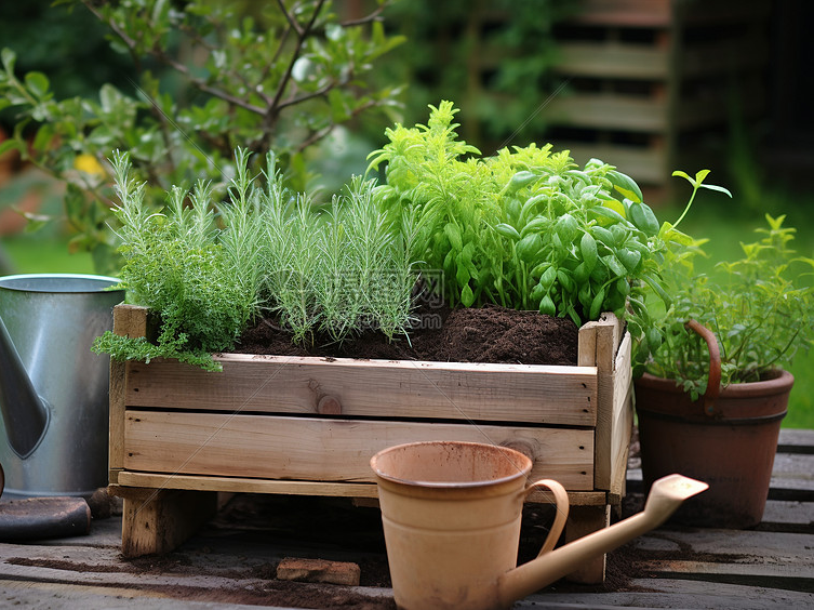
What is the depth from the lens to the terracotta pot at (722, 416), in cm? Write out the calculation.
Edges: (698, 322), (698, 526)
Real span across the line of sight ≈ 21.6 cm
Apparent span = 526 − 322 = 204 px
Focal length ≈ 2260 px
Distance = focal length × real span / apparent span = 2260 × 21.6 / 204 = 239.3 cm
